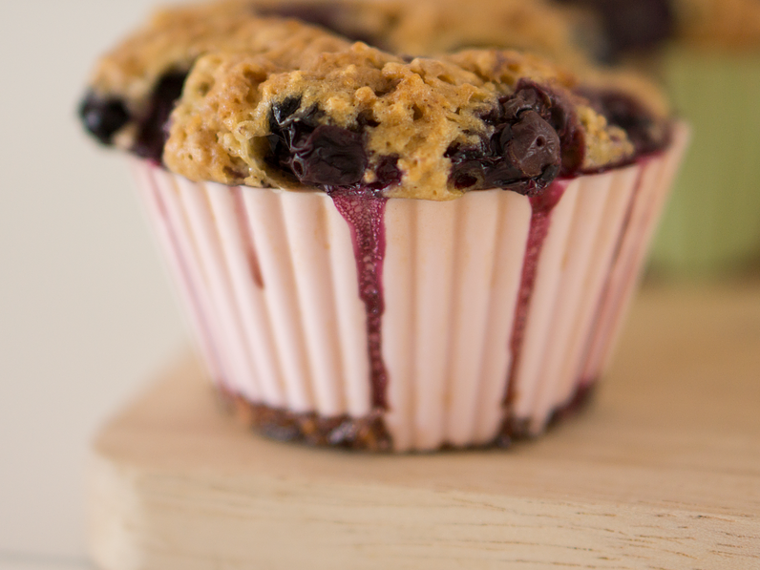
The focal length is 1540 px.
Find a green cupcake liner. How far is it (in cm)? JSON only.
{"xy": [758, 151], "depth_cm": 27.1}
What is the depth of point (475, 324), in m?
0.190
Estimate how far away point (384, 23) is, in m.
0.211
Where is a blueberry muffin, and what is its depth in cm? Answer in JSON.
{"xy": [388, 209], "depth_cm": 17.6}
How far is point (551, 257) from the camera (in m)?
0.189
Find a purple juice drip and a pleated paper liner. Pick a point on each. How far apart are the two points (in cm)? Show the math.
Purple juice drip: at (529, 279), depth ≈ 18.9 cm
Pleated paper liner: at (408, 300), depth ≈ 18.6 cm
Gap across the image ≈ 1.5 cm
Depth gap = 18.9 − 18.6 = 0.3 cm
Straight-line distance = √(gap across the image² + depth gap²) = √(1.5² + 0.3²) = 1.5 cm
